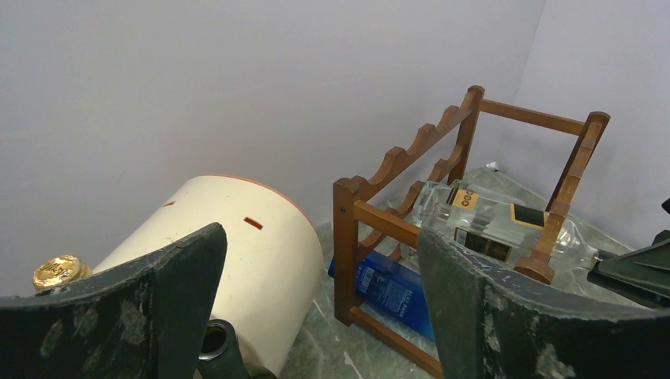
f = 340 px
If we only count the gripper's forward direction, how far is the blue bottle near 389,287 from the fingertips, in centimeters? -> The blue bottle near 389,287: 12.6 centimetres.
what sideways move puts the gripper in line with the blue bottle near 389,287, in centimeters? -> It's 8.7 centimetres to the right.
